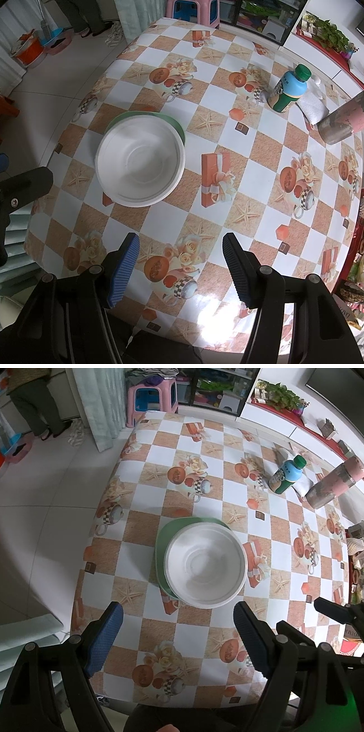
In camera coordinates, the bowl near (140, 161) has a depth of 11 inches.
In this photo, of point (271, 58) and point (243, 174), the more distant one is point (271, 58).
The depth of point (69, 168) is 11 inches.
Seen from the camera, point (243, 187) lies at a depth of 11 inches.
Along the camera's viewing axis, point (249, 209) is 11 inches out.
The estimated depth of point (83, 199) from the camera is 11 inches.
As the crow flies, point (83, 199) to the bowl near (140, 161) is 5 inches.
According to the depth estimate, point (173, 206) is 11 inches from the camera.
